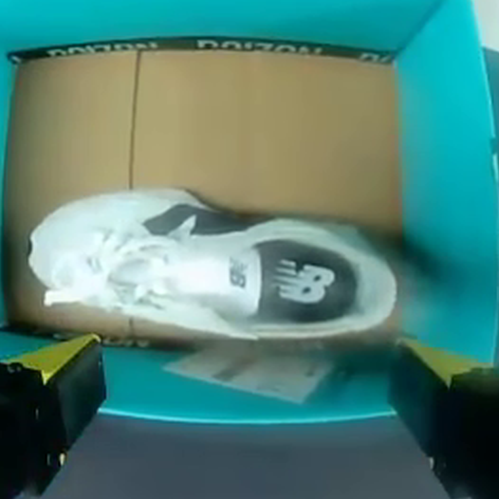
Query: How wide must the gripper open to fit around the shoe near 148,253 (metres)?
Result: About 0.086 metres.
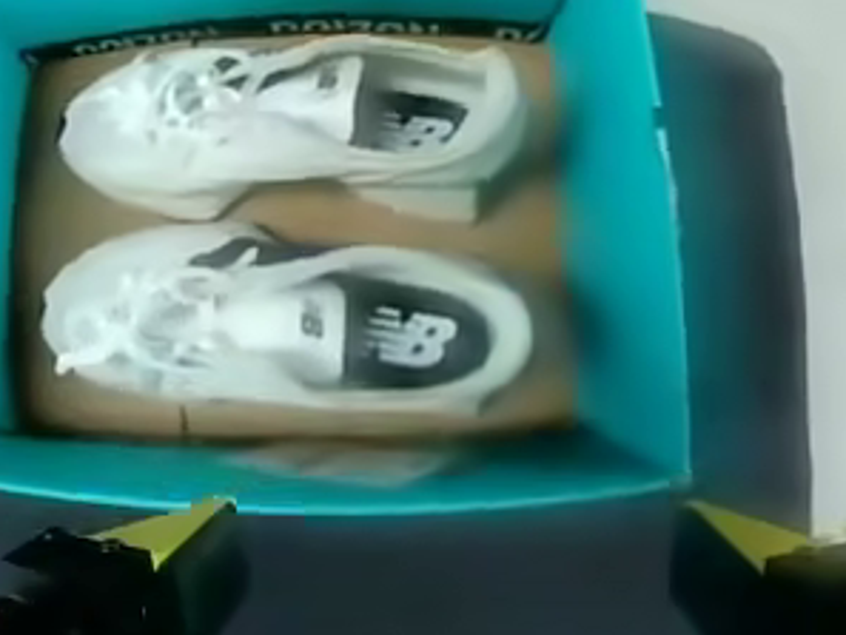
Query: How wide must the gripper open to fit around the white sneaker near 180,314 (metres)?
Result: About 0.076 metres.
